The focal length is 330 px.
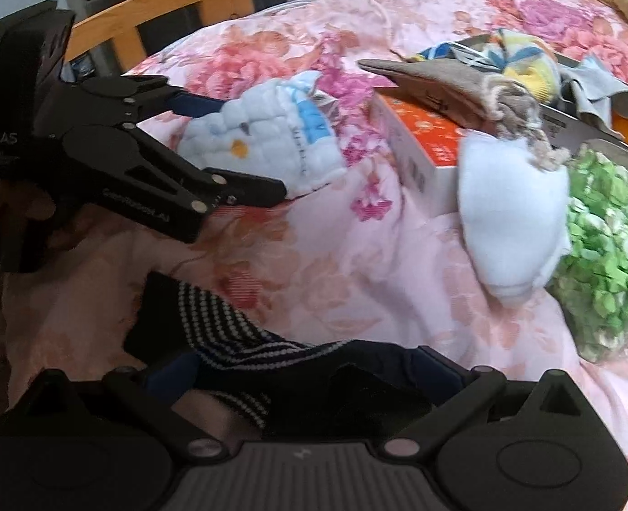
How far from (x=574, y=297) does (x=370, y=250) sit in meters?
0.126

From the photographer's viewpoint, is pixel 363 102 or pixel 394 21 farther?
pixel 394 21

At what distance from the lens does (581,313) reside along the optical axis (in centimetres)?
13.1

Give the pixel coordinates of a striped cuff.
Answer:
(227, 335)

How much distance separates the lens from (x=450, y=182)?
18.9cm

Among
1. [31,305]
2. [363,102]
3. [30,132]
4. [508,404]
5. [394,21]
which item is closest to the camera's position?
[508,404]

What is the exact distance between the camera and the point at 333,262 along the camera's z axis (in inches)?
7.85

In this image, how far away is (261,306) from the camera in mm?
176

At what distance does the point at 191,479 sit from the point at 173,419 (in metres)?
0.022

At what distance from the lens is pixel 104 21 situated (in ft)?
1.223

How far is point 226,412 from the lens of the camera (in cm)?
13.6

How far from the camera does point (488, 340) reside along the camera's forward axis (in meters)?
0.142

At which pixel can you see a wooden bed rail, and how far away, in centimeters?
[173, 3], 44.6 centimeters

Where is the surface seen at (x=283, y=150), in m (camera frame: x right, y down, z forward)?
(-0.021, -0.072, 0.222)

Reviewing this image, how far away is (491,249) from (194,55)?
35.5 cm

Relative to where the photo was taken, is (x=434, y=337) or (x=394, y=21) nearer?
(x=434, y=337)

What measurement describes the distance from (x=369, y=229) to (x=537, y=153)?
11.6cm

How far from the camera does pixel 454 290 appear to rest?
16.6 centimetres

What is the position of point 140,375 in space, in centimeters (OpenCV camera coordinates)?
(-5.2, 3.6, 8.8)
